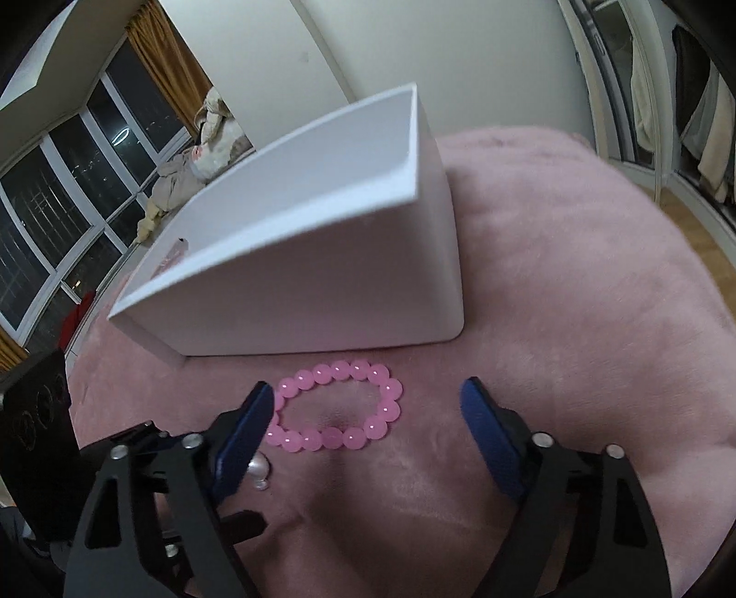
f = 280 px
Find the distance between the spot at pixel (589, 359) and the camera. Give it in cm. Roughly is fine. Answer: roughly 9 cm
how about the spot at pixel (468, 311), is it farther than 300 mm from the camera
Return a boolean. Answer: false
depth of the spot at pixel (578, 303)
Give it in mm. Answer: roughly 104 mm
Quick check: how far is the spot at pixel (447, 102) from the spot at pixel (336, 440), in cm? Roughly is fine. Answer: roughly 105 cm
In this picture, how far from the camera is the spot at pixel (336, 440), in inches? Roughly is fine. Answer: roughly 5 in
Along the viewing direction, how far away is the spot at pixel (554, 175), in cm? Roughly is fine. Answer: roughly 16 cm
